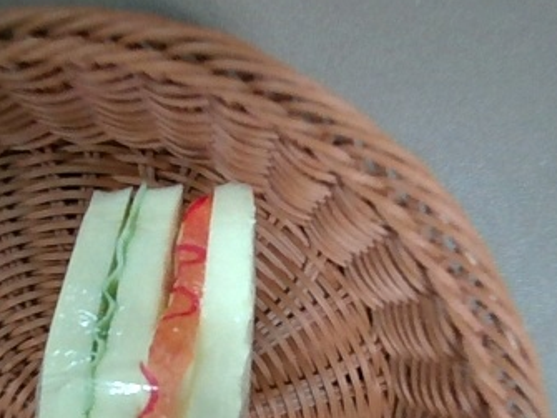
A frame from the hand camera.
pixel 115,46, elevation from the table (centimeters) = 5.4
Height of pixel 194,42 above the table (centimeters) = 5.4
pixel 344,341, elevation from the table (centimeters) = 1.6
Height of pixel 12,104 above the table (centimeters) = 3.7
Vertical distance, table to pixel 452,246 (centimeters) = 5.4
